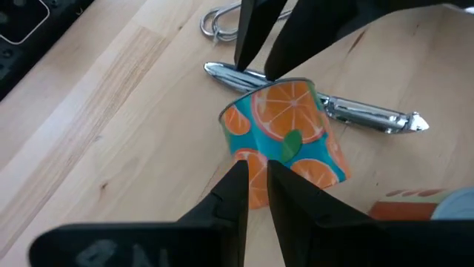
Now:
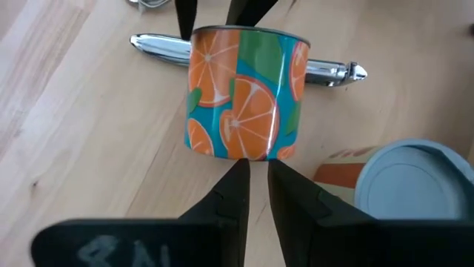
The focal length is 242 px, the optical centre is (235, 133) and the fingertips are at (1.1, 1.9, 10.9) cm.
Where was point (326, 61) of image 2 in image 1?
[386, 108]
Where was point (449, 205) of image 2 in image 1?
out of view
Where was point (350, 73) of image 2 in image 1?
[410, 123]
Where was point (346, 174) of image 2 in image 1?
[413, 212]
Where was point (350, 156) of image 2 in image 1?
[415, 196]
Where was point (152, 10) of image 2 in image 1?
[224, 43]
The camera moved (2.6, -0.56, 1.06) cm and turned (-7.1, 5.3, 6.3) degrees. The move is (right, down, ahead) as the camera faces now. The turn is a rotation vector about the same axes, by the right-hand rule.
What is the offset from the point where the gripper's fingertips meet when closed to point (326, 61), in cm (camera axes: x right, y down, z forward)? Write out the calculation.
Match in image 1: (386, 108)
Lens distortion: small
Without the rotation = (386, 108) rotated by (7.1, -5.3, -6.3) degrees = (355, 64)
Disparity in x = 355 − 326 = 29 px
Pixels from centre = 355 − 235 = 120 px
Depth = (focal length × move right − pixels from centre × move ahead) / disparity = (242 × 2.6 − 120 × 1.06) / 29 = (629.2 − 127.2) / 29 = 502 / 29 = 17.3 cm
Right of the camera = (x − centre x) × depth / focal length = (326 − 235) × 17.3 / 242 = 6.5 cm
Down from the camera = (y − centre y) × depth / focal length = (61 − 133) × 17.3 / 242 = -5.1 cm
From the fingertips = (right, down, depth) − fingertips = (6.5, -5.1, 17.3) − (1.1, 1.9, 10.9) = (5.4, -7.0, 6.4) cm
Between the fingers? no
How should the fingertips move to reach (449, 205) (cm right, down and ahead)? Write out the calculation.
Match in image 1: out of view, so can't triangulate
Estimated depth ≈ 11.9 cm
Right of the camera ≈ 10.7 cm
Down from the camera ≈ 3.6 cm
From the fingertips = (right, down, depth) − fingertips = (10.7, 3.6, 11.9) − (1.1, 1.9, 10.9) = (9.6, 1.7, 1.0) cm
Between the fingers? no
